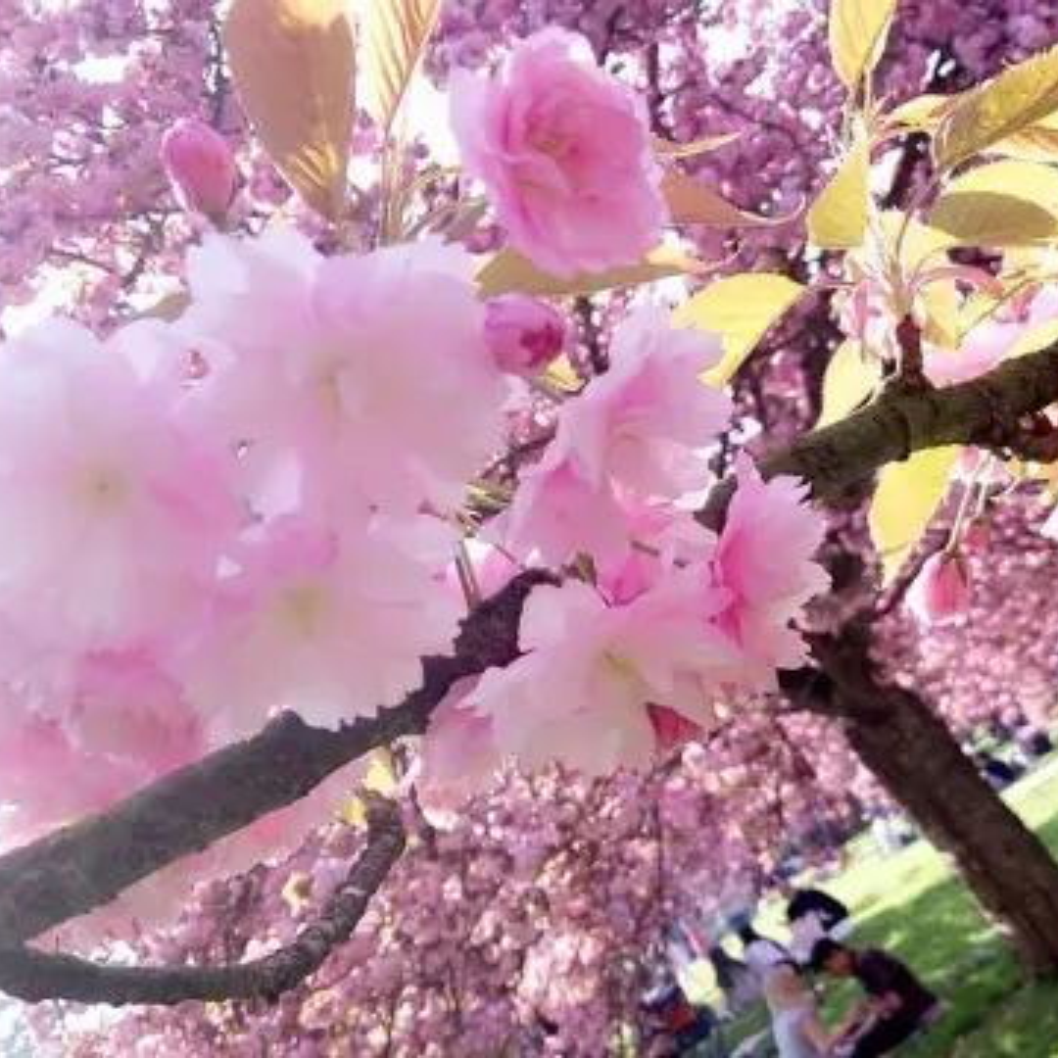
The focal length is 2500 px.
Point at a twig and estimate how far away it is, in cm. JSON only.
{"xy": [204, 983], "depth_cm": 45.7}
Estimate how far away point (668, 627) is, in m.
0.44
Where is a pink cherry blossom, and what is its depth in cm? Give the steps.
Position in the image: (83, 492)
Opposite edges: (7, 345), (160, 630)
Size in the image = √((160 - 7)² + (630 - 345)²) = 323 px
Actual size ≈ 5.3 cm
Distance = focal length × actual size / size in the image = 2500 × 5.3 / 323 = 41.0 cm
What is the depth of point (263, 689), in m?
0.42
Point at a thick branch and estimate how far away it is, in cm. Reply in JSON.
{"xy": [130, 833], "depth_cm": 42.4}
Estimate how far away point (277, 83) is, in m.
0.44
